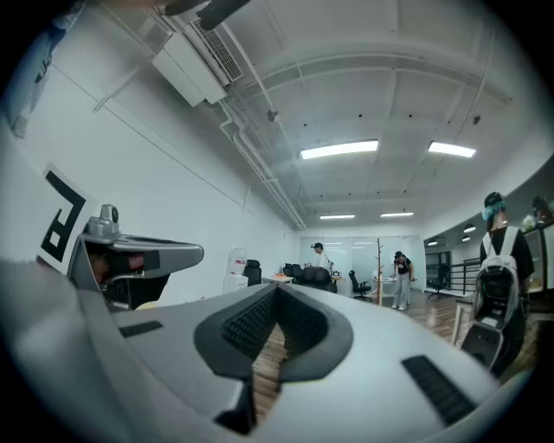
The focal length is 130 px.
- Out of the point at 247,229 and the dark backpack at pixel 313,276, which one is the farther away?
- the point at 247,229
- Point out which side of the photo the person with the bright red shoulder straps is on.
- Right side, but the straps are whitish, not red
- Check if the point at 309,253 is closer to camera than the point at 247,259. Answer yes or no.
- no
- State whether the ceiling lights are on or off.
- The ceiling lights are on.
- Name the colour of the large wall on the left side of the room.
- White
